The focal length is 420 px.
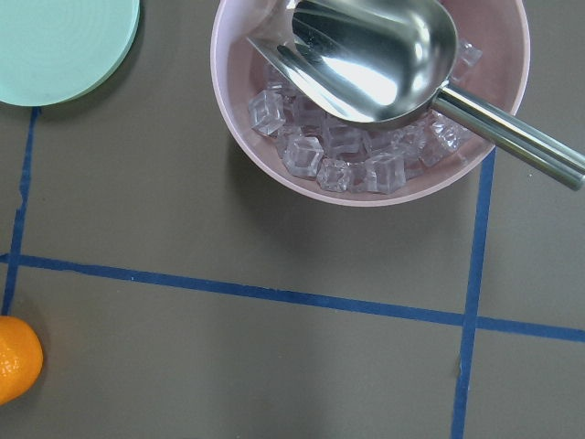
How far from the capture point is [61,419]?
0.369 metres

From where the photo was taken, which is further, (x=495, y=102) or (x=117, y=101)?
(x=117, y=101)

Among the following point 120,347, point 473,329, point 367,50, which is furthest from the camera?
point 120,347

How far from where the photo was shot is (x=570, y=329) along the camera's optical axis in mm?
339

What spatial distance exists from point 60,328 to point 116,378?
0.067 metres

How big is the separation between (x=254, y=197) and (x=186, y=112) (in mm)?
97

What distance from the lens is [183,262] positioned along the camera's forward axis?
14.45 inches

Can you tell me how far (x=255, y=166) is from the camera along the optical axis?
36.6 cm

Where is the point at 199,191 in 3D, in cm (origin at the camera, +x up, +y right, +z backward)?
(2.3, -8.2, -36.9)

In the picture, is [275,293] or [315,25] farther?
[275,293]

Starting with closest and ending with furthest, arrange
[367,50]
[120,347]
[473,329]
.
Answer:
[367,50] → [473,329] → [120,347]

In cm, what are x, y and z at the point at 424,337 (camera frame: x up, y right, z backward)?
(-9.8, 10.8, -34.7)

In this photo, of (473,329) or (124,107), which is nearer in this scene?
(473,329)

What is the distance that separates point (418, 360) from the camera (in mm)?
347

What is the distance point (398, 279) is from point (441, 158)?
0.362 ft

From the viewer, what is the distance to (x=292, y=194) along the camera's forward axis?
14.27 inches

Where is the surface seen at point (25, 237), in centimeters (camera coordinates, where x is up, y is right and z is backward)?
(-1.7, -24.2, -38.0)

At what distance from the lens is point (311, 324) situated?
0.356m

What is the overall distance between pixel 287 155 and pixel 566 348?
0.271 m

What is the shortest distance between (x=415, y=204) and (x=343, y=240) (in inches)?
2.64

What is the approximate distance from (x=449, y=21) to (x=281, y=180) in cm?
14.0

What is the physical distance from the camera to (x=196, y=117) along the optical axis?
0.372 m

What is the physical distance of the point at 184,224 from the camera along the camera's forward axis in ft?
1.209
